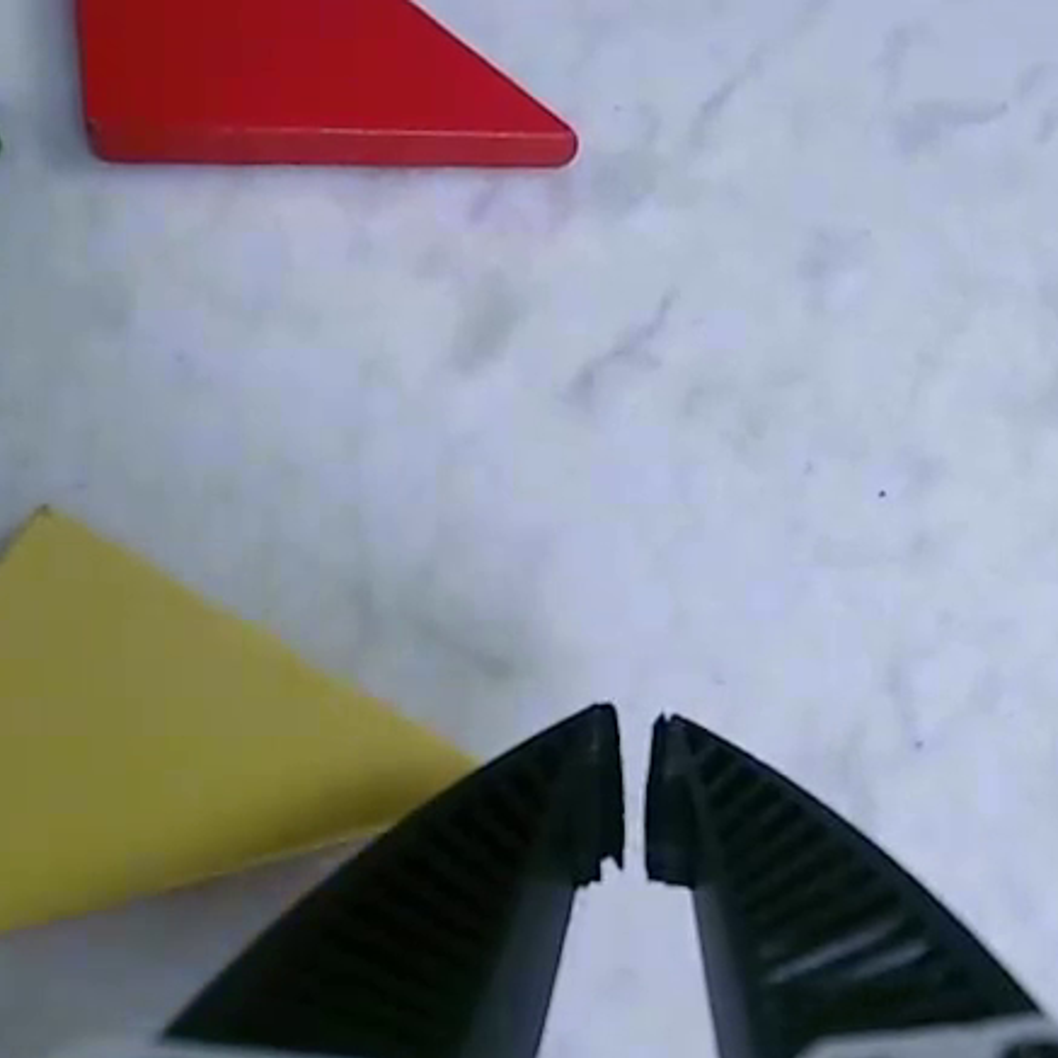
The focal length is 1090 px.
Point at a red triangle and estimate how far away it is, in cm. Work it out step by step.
Pixel: (228, 83)
Opposite edges: (83, 83), (514, 83)
Apparent size = 514 - 83 = 431 px
Physical size ~ 5.9 cm
Distance = focal length * physical size / apparent size = 1090 * 5.9 / 431 = 14.9 cm
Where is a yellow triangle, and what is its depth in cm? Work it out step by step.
Pixel: (105, 739)
Opposite edges: (93, 533), (188, 881)
Apparent size = sqrt((188 - 93)**2 + (881 - 533)**2) = 361 px
Physical size ~ 4.4 cm
Distance = focal length * physical size / apparent size = 1090 * 4.4 / 361 = 13.3 cm
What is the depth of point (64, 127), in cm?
15.3
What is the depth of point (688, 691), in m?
0.160
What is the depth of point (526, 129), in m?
0.165
